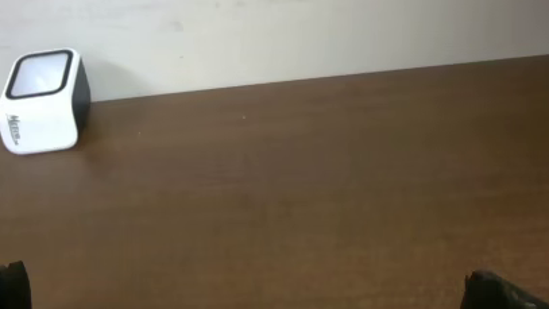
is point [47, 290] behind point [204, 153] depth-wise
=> No
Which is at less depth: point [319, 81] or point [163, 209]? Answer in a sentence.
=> Weighing point [319, 81] against point [163, 209] for camera distance, the nearer is point [163, 209].
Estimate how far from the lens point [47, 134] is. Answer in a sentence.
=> The distance from the camera to point [47, 134] comes out to 490 millimetres.
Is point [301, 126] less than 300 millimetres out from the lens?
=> No
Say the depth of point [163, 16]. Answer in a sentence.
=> The distance between the lens and point [163, 16] is 566 millimetres.
